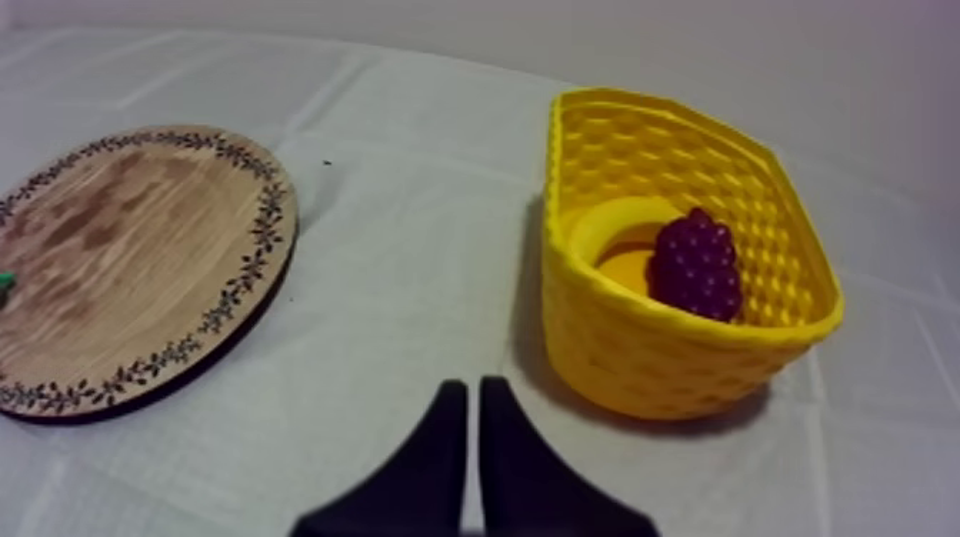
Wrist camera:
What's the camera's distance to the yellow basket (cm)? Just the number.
26.8
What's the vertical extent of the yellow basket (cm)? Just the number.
10.2
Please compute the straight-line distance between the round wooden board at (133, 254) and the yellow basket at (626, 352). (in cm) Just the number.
33.7
